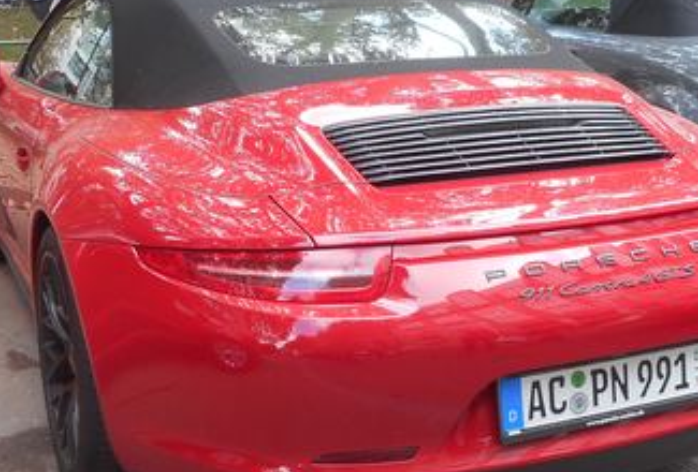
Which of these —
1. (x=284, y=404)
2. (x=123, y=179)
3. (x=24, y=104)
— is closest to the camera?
(x=284, y=404)

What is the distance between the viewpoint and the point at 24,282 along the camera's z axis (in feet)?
12.6

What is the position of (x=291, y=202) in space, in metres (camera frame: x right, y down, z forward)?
(-0.12, -0.07, 2.44)

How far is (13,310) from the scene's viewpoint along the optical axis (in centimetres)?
491

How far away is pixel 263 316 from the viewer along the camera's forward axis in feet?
7.45

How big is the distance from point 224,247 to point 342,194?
288 mm

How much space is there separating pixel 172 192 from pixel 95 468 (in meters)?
0.84

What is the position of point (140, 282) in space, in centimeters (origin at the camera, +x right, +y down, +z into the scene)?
(-45, 10, 250)

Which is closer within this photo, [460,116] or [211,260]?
[211,260]

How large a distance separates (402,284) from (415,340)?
0.39 ft

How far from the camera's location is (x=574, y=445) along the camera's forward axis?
2.43 metres

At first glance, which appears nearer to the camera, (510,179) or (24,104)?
(510,179)

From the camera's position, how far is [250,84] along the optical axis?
3044 millimetres

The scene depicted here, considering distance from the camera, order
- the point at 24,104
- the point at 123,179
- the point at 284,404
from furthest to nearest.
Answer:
the point at 24,104, the point at 123,179, the point at 284,404

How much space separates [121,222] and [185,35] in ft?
2.70

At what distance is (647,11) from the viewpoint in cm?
533

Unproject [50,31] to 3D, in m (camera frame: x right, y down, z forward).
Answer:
(-1.13, -0.78, 4.35)

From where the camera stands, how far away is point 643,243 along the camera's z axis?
2.45 metres

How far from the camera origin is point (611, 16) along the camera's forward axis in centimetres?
557

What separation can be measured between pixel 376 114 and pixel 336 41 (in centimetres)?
56

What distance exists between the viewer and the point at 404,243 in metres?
2.32

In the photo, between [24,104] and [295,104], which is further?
[24,104]

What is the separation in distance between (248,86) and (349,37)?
0.45 metres
